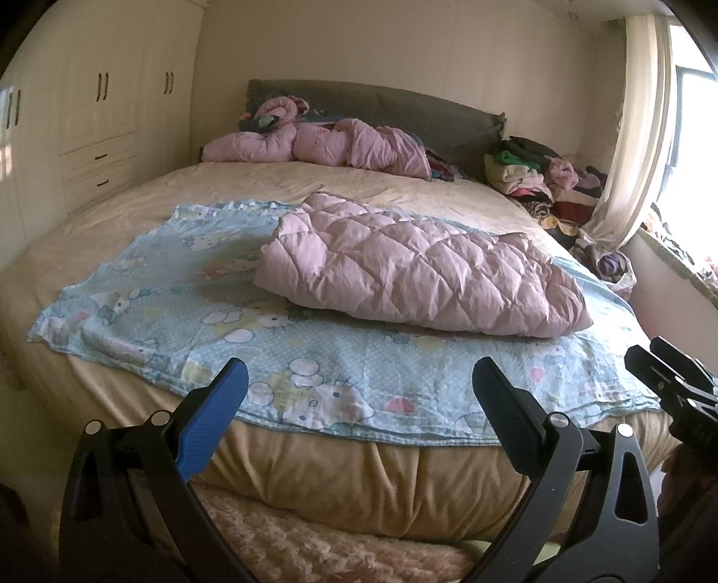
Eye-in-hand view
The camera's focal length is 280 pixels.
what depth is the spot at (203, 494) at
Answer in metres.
Approximately 0.176 m.
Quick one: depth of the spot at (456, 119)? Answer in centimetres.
It's 185.2 cm away.
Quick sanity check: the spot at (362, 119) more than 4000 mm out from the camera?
no
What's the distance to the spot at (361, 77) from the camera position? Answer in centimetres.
187.5 cm or so.
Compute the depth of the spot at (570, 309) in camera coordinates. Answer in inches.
The camera is 14.7 in from the spot at (570, 309).
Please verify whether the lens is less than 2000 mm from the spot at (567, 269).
yes
